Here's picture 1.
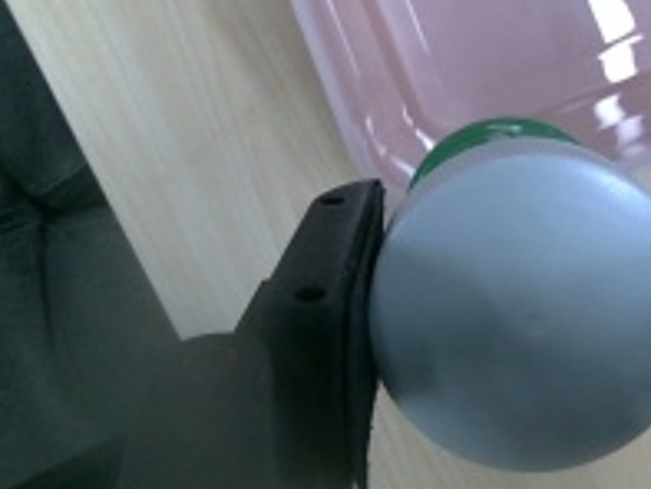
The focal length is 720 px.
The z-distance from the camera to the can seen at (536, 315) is 8 centimeters.
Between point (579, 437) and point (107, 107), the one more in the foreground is point (579, 437).
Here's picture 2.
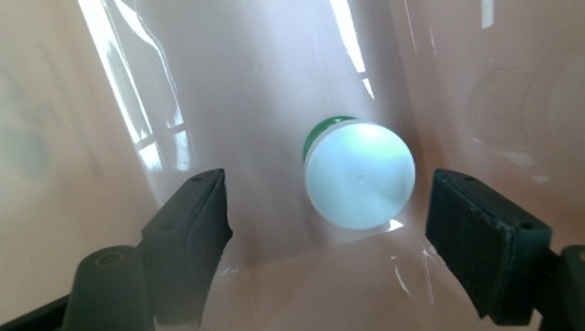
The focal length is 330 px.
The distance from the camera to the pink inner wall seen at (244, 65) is 17 centimeters.
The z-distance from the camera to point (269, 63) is 17 centimeters.
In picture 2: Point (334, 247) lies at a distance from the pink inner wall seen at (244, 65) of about 11 centimeters.
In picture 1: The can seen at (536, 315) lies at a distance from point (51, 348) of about 37 centimeters.
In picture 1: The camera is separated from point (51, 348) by 41 centimeters.
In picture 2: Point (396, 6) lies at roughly 17 centimeters from the camera.
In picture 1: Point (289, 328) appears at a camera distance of 8 centimeters.
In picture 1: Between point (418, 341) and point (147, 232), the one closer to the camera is point (418, 341).
